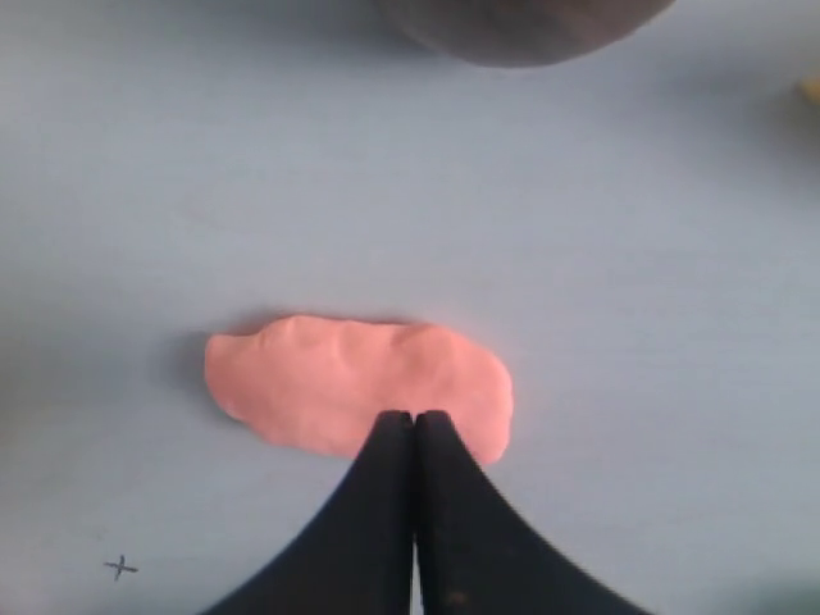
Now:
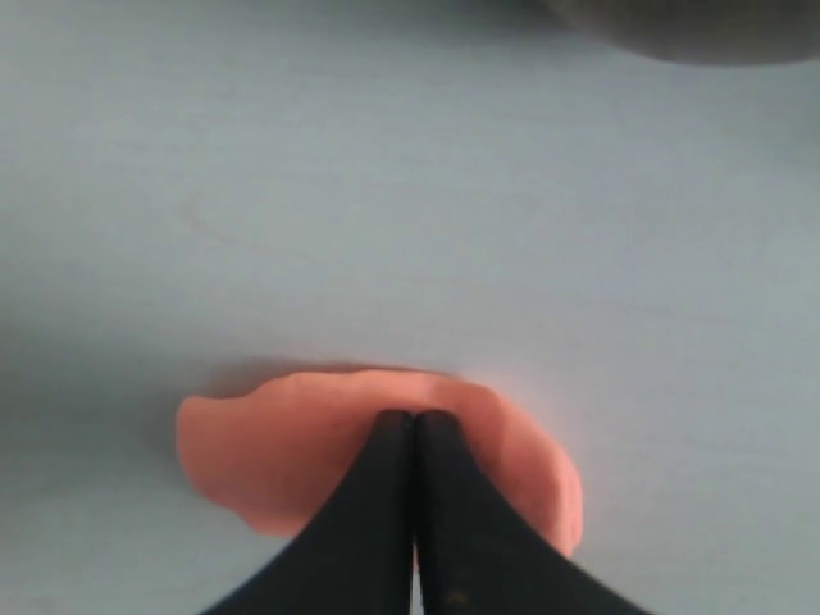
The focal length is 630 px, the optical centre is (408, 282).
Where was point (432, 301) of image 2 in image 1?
[373, 263]
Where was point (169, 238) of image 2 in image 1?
[191, 236]
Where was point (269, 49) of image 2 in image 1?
[248, 103]
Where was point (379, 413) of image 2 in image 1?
moved
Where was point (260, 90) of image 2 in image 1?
[245, 130]
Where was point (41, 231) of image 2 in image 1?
[105, 238]
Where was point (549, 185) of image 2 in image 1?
[441, 176]
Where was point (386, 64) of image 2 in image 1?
[325, 106]
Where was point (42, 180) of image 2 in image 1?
[104, 203]
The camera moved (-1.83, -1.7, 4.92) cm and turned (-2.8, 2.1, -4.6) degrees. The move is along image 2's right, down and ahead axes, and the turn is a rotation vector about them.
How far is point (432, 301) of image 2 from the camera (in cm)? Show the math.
Same point in image 1: (373, 263)
Lens distortion: small
Without the rotation = (373, 263) rotated by (2.8, -2.1, 4.6) degrees = (353, 228)
Shift in x = 353 - 432 = -79 px
Pixels from centre = 353 - 408 = -55 px
Depth = (focal length × move right - pixels from centre × move ahead) / shift = (630 × (-1.83) - (-55) × 4.92) / (-79) = (-1152.9 - (-270.6)) / (-79) = -882.3 / (-79) = 11.2 cm
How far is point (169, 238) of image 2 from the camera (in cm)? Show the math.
Same point in image 1: (191, 236)
Lens distortion: small
Without the rotation = (191, 236) rotated by (2.8, -2.1, 4.6) degrees = (169, 186)
Shift in y = 186 - 238 = -52 px
Pixels from centre = 186 - 282 = -96 px
Depth = (focal length × move down - pixels from centre × move ahead) / shift = (630 × (-1.7) - (-96) × 4.92) / (-52) = (-1071 - (-472.32)) / (-52) = -598.68 / (-52) = 11.5 cm
